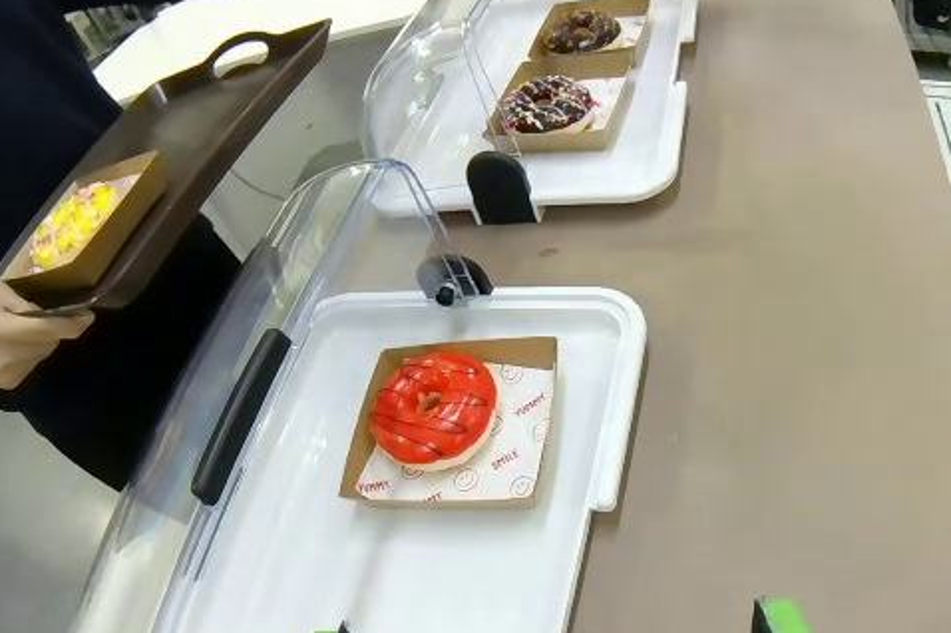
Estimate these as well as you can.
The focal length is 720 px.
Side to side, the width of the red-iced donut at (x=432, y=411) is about 87 mm.
